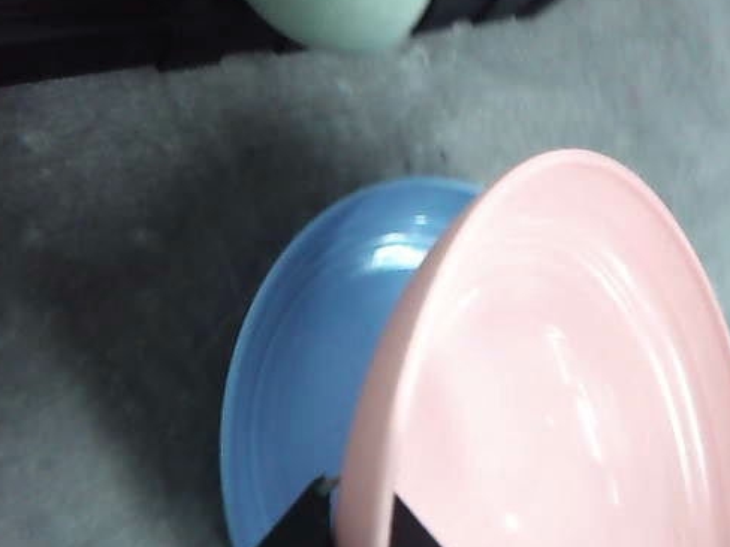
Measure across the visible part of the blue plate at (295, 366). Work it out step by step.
Physical size: about 13.2 cm
Opposite edges: (226, 526), (399, 180)
Size in the image = sqrt((399 - 226)^2 + (526 - 180)^2) = 387 px
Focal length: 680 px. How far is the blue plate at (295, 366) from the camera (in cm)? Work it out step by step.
Depth = focal length * physical size / size in the image = 680 * 13.2 / 387 = 23.2 cm
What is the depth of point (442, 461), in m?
0.164
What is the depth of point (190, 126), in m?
0.247
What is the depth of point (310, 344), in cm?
24.7
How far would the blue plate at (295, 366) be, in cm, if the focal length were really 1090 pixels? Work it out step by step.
Depth = focal length * physical size / size in the image = 1090 * 13.2 / 387 = 37.2 cm
